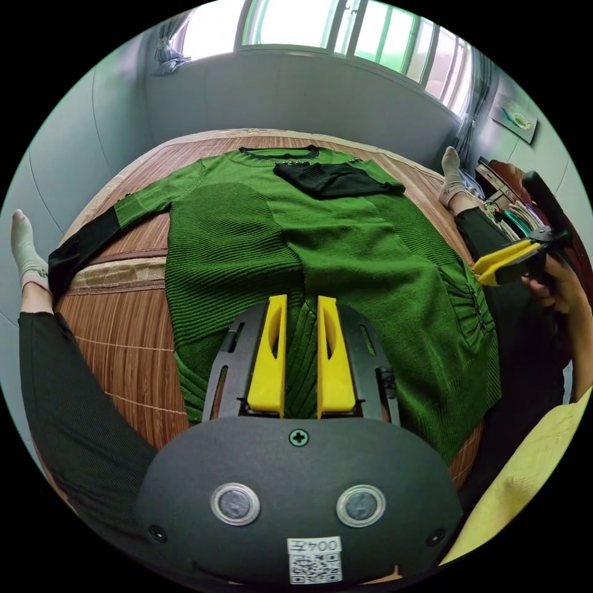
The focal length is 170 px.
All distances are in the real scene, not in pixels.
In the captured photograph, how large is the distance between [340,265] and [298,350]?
107 millimetres

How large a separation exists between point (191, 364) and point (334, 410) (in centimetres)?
13.8

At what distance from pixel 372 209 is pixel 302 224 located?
0.165m

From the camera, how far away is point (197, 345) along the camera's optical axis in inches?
5.73

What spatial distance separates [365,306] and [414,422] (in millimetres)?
148

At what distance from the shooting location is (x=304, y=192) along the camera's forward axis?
0.978 feet

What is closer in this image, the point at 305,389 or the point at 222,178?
the point at 305,389

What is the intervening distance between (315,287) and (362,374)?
12.3 centimetres

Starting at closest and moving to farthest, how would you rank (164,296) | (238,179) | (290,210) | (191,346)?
(191,346) → (164,296) → (290,210) → (238,179)

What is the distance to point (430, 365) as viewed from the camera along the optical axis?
16.8 centimetres

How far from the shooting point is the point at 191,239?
0.208m

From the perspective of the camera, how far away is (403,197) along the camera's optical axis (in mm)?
368

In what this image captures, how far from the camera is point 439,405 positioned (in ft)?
0.490

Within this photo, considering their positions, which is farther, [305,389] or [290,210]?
[290,210]

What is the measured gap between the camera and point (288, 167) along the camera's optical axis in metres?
0.337

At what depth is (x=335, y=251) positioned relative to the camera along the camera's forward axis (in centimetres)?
22.6

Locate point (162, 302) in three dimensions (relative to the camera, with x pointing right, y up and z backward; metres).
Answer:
(-0.166, -0.002, -0.173)

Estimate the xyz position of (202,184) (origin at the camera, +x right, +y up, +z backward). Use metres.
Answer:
(-0.207, 0.249, -0.288)

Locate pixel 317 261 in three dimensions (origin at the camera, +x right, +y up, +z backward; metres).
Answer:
(0.022, 0.046, -0.200)

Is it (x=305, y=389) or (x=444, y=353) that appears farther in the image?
(x=444, y=353)

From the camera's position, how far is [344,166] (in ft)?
1.237

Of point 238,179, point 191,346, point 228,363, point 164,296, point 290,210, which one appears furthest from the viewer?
point 238,179

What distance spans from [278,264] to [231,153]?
0.463 metres
